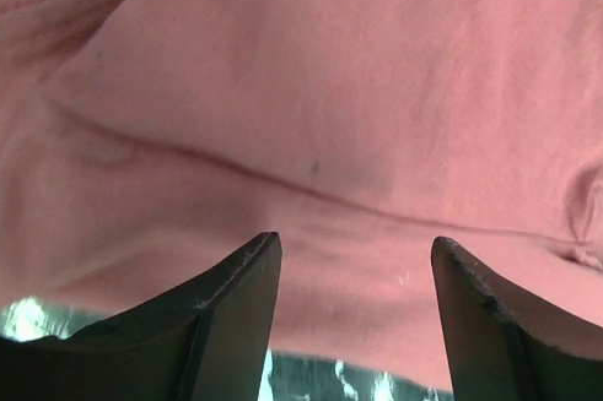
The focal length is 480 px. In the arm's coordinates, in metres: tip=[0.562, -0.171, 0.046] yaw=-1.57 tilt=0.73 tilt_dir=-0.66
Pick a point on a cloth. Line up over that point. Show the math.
Cloth: at (364, 72)
Where the gripper would land: (329, 223)
Offset right in the image ≈ 0.015 m
Offset up in the image ≈ 0.050 m
Image right, in the arm's axes = (cos(yaw), sin(yaw)) = (cos(-1.57), sin(-1.57)) = (0.001, -1.000)
Image up, in the arm's axes = (-sin(yaw), cos(yaw)) = (1.000, 0.001)
Move = offset right × image right + offset up × image up = 0.015 × (0.001, -1.000) + 0.050 × (1.000, 0.001) = (0.050, -0.015) m
Goal = tip + move = (0.562, -0.171) + (0.050, -0.015) = (0.612, -0.186) m
Distance to move = √(0.050² + (-0.015)²) = 0.052 m
Lined up before the move (within 0.02 m)? 0.052 ≥ 0.02, so no
